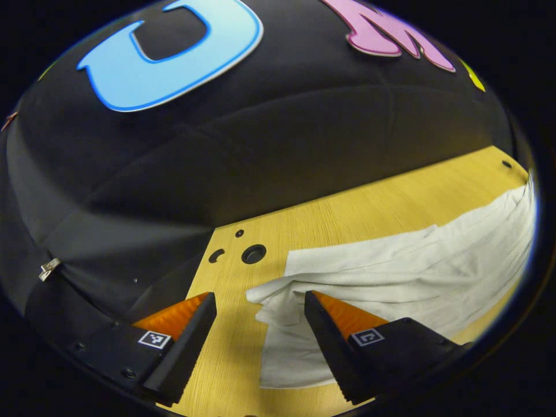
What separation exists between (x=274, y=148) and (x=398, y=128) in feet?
0.808

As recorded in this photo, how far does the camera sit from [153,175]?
295mm

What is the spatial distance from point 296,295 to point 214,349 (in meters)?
0.161

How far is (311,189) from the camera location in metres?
0.385

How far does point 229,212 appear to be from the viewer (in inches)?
16.21

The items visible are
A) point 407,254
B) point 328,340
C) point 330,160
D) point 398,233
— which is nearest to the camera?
point 328,340

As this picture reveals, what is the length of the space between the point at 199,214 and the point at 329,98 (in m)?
0.371

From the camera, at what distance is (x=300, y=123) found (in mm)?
263

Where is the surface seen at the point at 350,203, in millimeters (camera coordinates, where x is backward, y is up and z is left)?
(-374, 12, -154)

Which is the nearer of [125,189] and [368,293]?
[368,293]

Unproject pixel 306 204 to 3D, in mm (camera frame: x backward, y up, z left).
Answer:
(-424, 11, -66)

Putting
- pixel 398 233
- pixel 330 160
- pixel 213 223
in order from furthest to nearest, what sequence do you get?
pixel 213 223
pixel 330 160
pixel 398 233

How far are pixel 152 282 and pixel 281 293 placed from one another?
0.419 m

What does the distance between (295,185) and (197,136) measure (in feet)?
0.700

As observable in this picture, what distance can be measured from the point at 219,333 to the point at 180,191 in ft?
1.010

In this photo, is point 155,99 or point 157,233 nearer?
point 155,99

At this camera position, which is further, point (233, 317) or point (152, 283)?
point (152, 283)

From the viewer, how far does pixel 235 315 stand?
0.235 m

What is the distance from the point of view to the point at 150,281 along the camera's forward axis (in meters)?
0.388

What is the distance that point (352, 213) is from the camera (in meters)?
0.348

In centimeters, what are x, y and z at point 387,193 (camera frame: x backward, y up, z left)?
(-35.5, 3.7, -24.0)

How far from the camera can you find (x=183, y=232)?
0.418 m

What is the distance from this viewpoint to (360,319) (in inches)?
3.59
